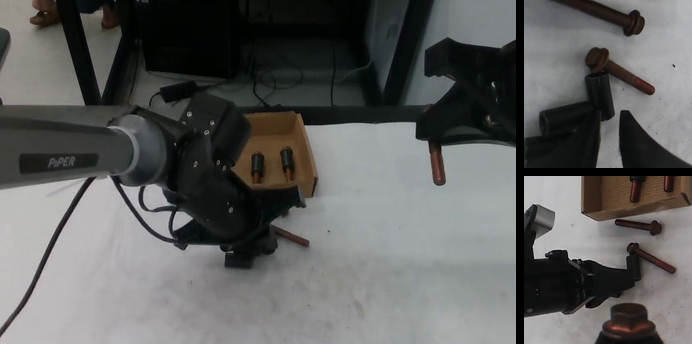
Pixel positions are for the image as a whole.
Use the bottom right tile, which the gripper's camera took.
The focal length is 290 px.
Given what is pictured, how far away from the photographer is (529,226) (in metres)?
0.297

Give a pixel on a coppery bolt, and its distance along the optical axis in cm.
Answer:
[628, 318], 9.8 cm

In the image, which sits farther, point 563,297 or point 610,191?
point 610,191

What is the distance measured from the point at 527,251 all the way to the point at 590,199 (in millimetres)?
167

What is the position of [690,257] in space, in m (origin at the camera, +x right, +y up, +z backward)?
(0.105, 0.003, -0.367)

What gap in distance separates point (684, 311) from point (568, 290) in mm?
147

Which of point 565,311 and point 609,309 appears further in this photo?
point 609,309

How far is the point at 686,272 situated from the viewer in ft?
1.202

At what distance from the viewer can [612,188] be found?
1.473 ft

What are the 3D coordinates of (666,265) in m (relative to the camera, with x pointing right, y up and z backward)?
(0.076, -0.008, -0.374)

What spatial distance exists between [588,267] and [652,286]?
0.104 meters

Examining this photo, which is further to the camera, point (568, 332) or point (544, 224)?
point (568, 332)

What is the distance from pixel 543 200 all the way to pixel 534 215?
0.236 m

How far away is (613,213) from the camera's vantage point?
0.415 meters

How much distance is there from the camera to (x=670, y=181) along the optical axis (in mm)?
390

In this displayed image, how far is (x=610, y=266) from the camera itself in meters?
0.428

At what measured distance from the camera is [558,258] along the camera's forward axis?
316 mm

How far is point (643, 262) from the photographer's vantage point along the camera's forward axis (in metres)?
0.400
